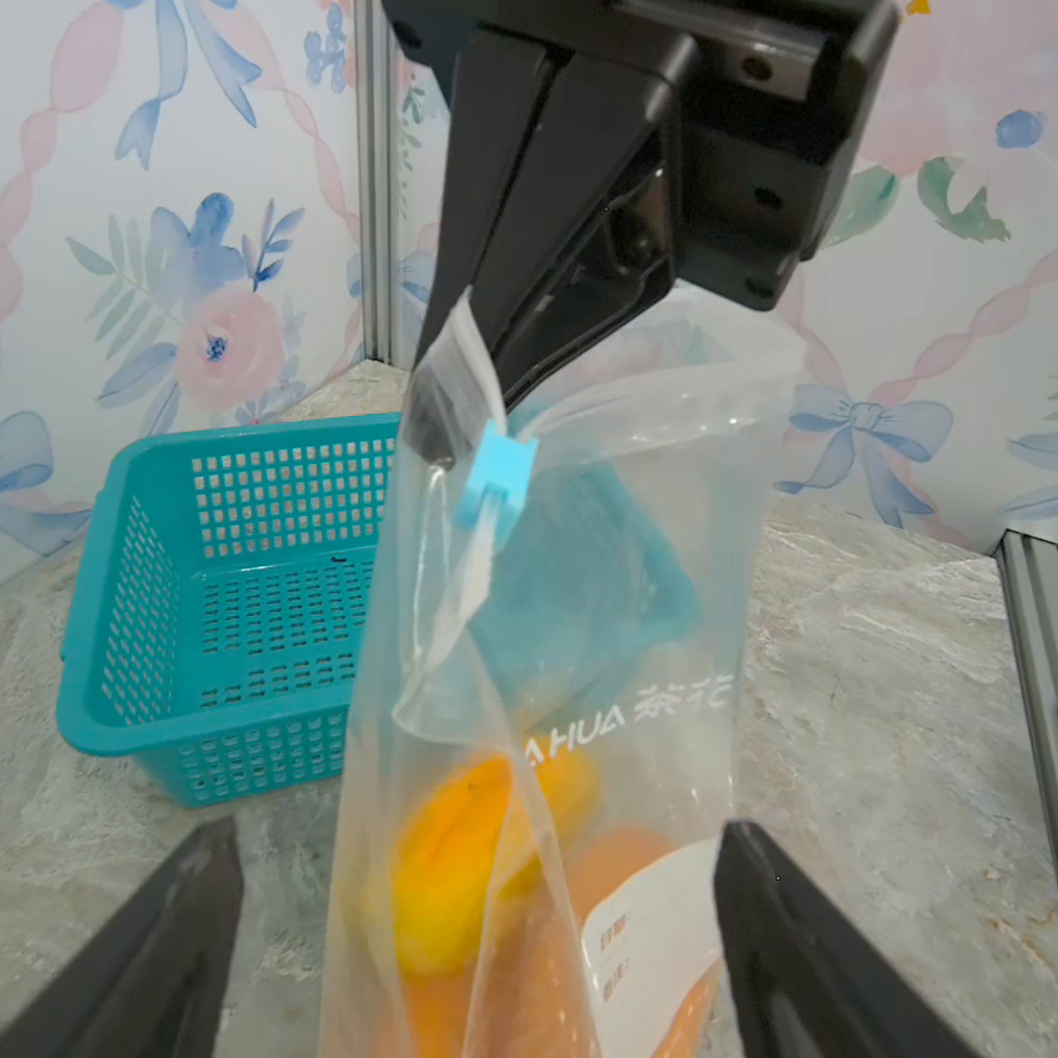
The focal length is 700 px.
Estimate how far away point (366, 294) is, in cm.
88.9
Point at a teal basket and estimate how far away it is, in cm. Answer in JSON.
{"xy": [231, 595], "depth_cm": 54.7}
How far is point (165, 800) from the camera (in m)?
0.41
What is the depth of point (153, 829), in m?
0.40
